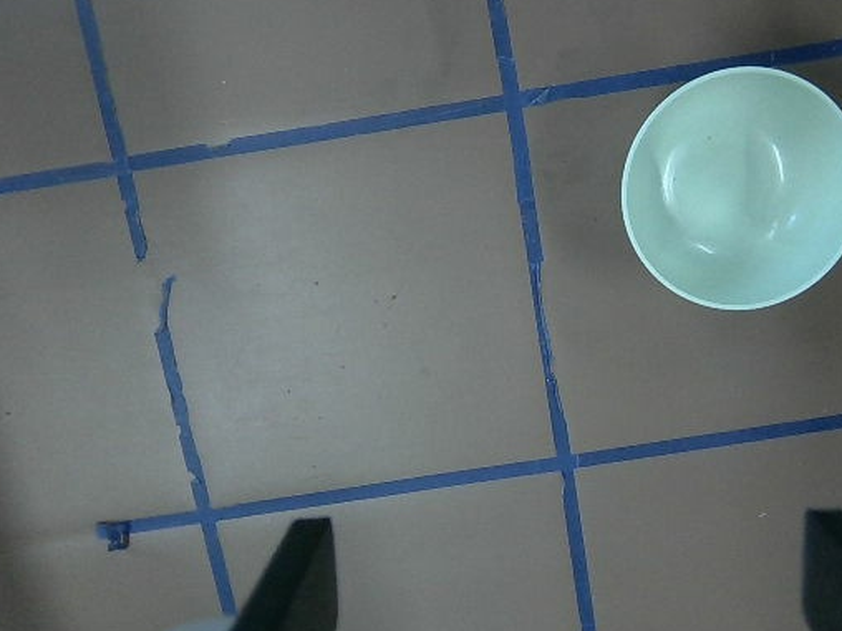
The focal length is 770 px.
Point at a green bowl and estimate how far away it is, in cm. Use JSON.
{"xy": [745, 169], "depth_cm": 47.6}
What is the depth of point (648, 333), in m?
0.501
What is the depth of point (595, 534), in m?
0.526
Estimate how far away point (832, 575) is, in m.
0.132
